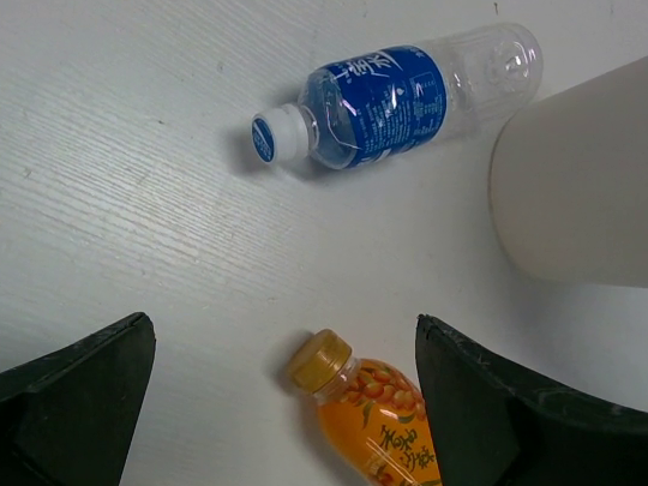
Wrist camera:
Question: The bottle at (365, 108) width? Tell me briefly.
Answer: A grasp on the bottle at (365, 108) requires a jaw opening of about 6 centimetres.

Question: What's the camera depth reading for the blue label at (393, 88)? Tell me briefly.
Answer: The blue label at (393, 88) is at a depth of 27 centimetres.

